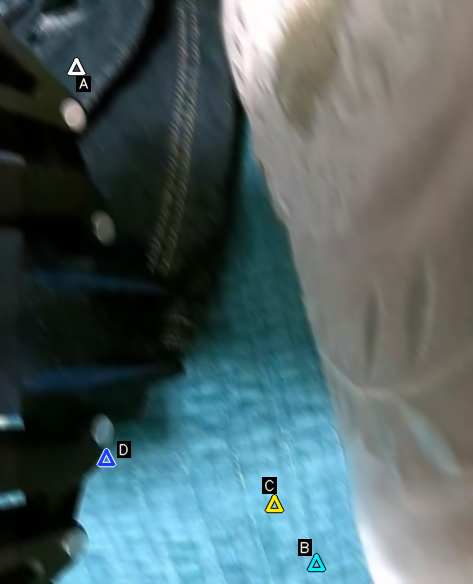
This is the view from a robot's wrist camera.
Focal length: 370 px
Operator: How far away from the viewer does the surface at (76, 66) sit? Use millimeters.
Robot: 148 millimeters
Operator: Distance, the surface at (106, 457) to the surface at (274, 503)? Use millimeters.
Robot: 59 millimeters
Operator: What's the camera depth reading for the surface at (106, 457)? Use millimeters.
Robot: 113 millimeters
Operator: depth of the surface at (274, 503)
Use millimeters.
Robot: 107 millimeters
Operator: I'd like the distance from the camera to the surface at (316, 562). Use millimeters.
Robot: 99 millimeters
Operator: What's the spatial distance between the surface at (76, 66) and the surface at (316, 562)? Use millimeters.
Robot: 236 millimeters
